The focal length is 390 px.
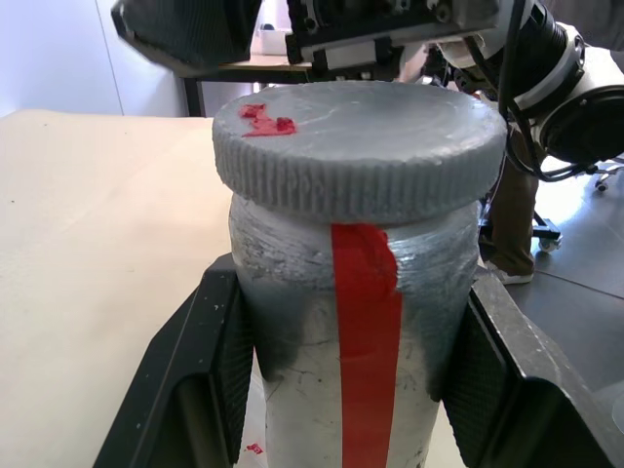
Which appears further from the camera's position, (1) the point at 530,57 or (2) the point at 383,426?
(1) the point at 530,57

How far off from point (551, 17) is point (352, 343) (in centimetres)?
28.4

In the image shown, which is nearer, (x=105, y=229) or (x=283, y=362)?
(x=283, y=362)

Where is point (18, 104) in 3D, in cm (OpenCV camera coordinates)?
(-52.9, -23.5, 68.0)

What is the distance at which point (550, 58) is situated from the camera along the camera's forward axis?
9.99 inches

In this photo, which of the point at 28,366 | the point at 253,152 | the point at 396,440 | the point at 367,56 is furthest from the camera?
the point at 28,366

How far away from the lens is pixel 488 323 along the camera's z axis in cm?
6.5

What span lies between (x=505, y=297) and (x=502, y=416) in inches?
0.81

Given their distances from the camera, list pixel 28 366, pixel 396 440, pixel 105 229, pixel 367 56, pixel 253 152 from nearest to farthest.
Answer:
pixel 253 152 < pixel 396 440 < pixel 367 56 < pixel 28 366 < pixel 105 229

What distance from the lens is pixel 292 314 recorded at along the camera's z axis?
0.06 meters

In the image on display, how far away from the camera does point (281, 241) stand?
0.06m

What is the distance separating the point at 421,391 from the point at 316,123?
5.3cm

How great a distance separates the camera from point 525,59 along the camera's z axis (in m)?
0.25

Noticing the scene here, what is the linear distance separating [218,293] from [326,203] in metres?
0.03

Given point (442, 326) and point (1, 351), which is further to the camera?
point (1, 351)

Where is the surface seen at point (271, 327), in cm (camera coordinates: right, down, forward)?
(-0.7, 1.6, 6.8)

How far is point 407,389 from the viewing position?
70 millimetres

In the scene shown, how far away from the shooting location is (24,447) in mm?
187

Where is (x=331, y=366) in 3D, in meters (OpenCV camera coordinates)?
(0.003, 0.023, 0.066)

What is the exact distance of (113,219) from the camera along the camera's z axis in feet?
1.25

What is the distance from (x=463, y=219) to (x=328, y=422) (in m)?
0.05

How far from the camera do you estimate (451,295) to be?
63 millimetres
